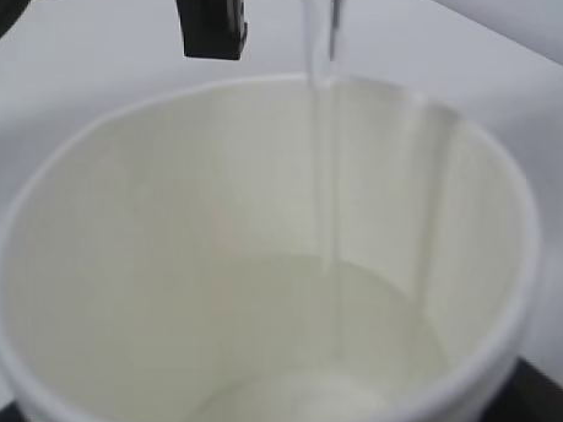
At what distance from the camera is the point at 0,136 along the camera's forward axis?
1.403 ft

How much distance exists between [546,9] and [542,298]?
26.4cm

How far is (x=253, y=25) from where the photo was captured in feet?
1.775

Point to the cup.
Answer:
(206, 313)

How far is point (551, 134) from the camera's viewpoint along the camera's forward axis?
36.6 cm

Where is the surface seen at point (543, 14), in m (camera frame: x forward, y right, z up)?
(0.442, 0.193, 0.144)

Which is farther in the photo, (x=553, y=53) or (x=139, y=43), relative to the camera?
(x=139, y=43)

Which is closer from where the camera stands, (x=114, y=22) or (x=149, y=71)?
(x=149, y=71)

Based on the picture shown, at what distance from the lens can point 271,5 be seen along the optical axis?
57.4cm

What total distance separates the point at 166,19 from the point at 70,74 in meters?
0.121

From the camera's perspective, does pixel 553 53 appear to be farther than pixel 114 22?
No

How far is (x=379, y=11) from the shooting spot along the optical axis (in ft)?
1.764

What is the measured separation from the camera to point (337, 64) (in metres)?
0.463

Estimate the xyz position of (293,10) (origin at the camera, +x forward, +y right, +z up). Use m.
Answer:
(0.558, 0.011, 0.185)

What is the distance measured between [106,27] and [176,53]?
0.102 m

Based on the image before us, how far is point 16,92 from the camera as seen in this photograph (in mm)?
480

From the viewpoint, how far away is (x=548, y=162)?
343mm

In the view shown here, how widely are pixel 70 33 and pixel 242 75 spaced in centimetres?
20.1
